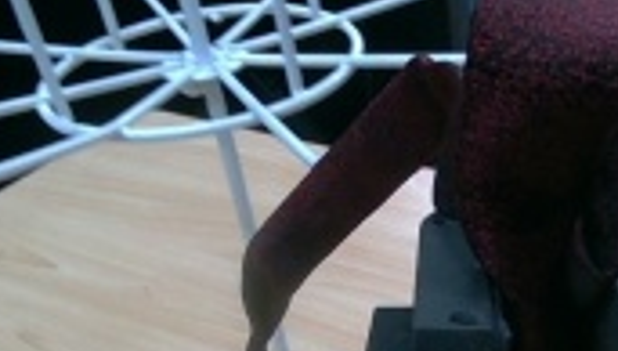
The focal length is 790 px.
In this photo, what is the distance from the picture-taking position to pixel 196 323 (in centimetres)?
47.7

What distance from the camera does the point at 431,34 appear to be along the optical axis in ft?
5.170

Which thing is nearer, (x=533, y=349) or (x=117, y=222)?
(x=533, y=349)

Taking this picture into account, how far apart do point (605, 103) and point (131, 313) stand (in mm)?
460

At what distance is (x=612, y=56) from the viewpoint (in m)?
0.070

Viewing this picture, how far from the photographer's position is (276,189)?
0.586 metres

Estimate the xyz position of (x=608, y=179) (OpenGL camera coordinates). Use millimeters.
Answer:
(31, 0, -78)

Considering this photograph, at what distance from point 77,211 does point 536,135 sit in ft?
1.930

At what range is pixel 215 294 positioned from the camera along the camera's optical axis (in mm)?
498

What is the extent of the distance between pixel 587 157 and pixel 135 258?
19.80 inches

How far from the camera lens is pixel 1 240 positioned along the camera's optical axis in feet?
2.038

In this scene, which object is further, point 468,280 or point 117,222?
point 117,222

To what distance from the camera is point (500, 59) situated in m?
0.075

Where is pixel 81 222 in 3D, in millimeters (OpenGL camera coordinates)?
(-160, -36, -615)

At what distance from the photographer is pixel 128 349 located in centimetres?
47.3

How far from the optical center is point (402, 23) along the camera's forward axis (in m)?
1.553

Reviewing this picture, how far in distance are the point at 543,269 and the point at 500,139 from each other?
0.016m

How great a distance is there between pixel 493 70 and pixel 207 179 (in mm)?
562

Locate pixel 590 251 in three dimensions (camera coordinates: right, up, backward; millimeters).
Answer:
(31, -8, -81)
